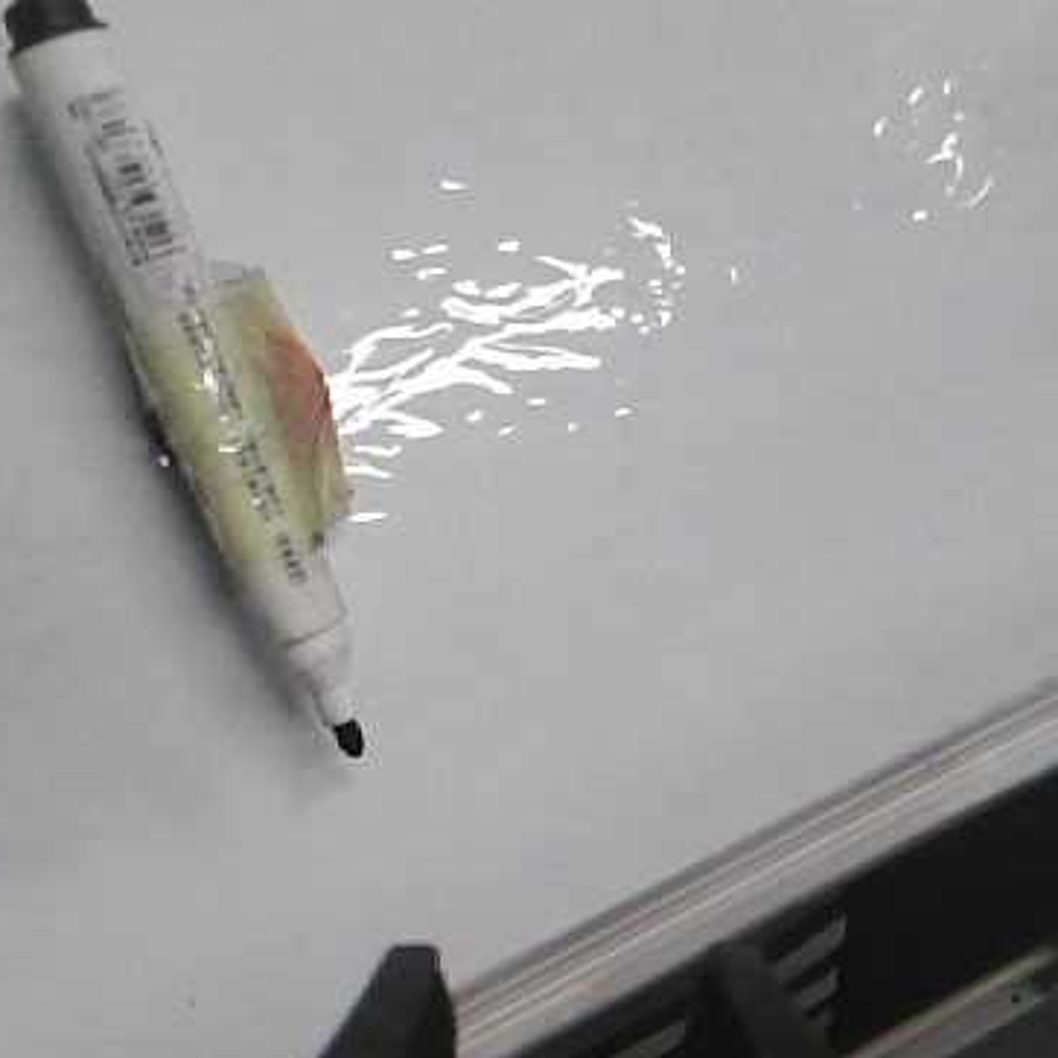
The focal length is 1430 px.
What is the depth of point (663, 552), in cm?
28.7
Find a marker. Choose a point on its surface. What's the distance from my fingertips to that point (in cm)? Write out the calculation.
Where the fingertips would meet: pixel (565, 1050), depth ≈ 11.6 cm
Marker: pixel (234, 392), depth ≈ 23.3 cm
Ahead = object depth - fingertip depth = 23.3 - 11.6 = 11.7 cm
Right of the fingertips ≈ -5.4 cm
Down from the fingertips ≈ -7.3 cm
Total distance = sqrt(ahead^2 + right^2 + down^2) = sqrt(11.7^2 + (-5.4)^2 + (-7.3)^2) = 14.8 cm
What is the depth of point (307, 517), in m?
0.245
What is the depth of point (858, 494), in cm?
30.0
